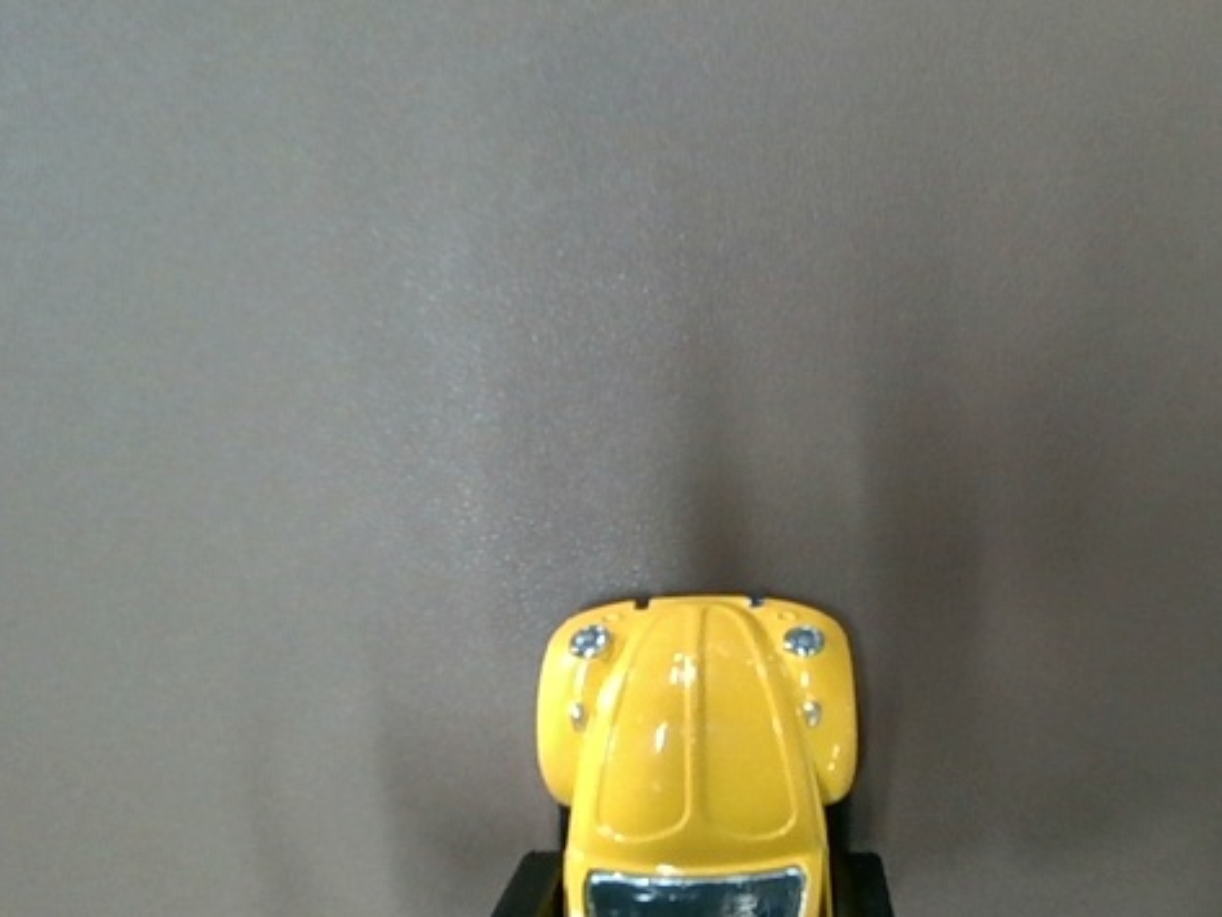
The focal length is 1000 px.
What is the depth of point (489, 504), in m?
0.159
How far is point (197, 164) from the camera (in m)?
0.153
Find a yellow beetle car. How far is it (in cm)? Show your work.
Location: (693, 716)
Opposite edges: (564, 866), (828, 866)
Apparent size = 828 - 564 = 264 px
Physical size ~ 3.5 cm
Distance from the camera = focal length * physical size / apparent size = 1000 * 3.5 / 264 = 13.3 cm
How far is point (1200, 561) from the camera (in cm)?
16.0
